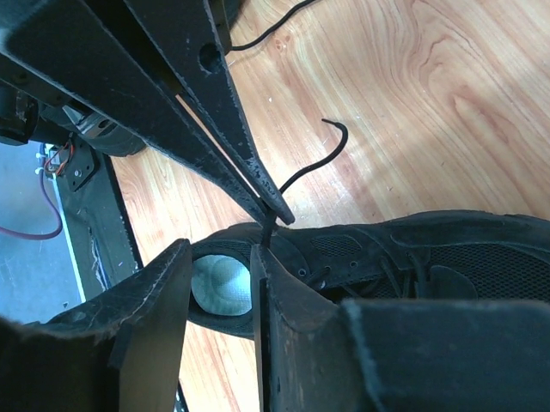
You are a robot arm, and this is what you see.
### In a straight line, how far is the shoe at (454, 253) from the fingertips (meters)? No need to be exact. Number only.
0.13

